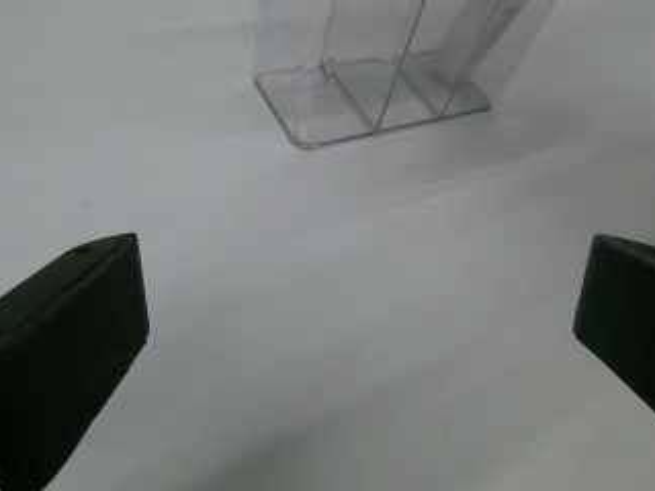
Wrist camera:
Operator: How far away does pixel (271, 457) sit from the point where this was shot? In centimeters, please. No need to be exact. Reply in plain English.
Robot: 13 centimeters or so.
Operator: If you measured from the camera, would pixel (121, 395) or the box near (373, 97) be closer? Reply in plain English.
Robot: Looks like pixel (121, 395).
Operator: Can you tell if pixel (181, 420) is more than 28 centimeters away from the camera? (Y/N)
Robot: N
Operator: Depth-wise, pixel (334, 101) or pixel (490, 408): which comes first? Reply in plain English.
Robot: Pretty sure it's pixel (490, 408).
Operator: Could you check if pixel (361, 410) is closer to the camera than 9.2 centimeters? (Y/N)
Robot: N
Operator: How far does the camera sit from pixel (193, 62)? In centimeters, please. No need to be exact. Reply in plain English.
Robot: Roughly 23 centimeters.
